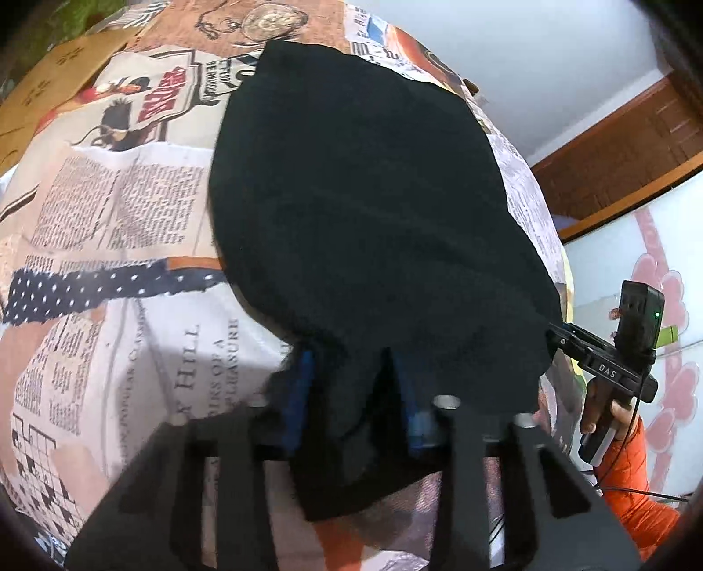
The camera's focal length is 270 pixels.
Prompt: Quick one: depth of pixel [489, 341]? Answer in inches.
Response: ~6.0 inches.

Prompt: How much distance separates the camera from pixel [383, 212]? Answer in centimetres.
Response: ~16.4 centimetres.

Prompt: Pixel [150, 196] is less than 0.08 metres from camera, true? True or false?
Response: False.

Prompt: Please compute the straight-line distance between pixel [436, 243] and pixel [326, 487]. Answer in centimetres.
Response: ~15.5 centimetres.

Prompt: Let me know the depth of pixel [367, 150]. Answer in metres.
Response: ~0.186 metres.

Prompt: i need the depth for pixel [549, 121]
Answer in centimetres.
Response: ~138.3 centimetres.

